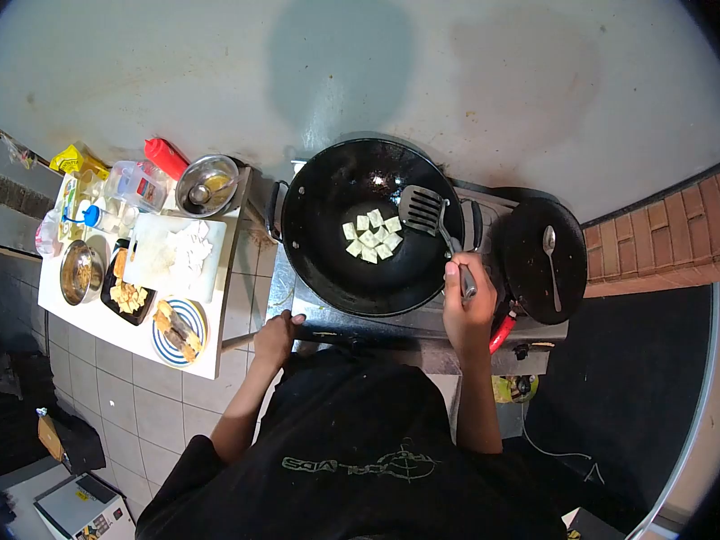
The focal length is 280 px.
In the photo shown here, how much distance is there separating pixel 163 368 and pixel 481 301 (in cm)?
163.4

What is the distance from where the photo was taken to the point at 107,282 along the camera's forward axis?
1.923 feet

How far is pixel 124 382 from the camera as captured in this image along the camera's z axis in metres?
1.15

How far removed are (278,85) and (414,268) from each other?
0.41m

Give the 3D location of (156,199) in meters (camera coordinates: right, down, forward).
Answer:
(-0.596, -0.209, 0.635)

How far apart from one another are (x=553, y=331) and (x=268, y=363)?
0.66 m

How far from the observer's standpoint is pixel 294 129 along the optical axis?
536mm

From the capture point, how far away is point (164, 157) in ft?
1.80

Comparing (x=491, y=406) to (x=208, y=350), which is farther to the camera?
(x=208, y=350)

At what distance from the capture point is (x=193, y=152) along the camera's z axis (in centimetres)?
60.5

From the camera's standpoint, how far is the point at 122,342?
0.57 m

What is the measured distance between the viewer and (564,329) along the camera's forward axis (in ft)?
1.88

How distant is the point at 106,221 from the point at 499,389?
5.329 ft

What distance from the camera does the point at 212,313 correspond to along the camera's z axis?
639mm

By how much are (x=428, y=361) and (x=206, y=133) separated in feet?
2.61

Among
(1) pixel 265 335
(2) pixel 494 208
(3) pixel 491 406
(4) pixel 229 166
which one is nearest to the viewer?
(3) pixel 491 406

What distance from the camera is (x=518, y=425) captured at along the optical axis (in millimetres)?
1223

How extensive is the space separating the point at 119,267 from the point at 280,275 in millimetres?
529

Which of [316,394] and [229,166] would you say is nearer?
[316,394]

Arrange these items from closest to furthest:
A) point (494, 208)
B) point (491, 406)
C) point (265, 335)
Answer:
point (491, 406) → point (265, 335) → point (494, 208)

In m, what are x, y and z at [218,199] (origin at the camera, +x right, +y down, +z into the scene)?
(-0.386, -0.192, 0.672)

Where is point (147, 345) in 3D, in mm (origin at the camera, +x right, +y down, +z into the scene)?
(-592, 216, 589)

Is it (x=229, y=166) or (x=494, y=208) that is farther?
(x=229, y=166)
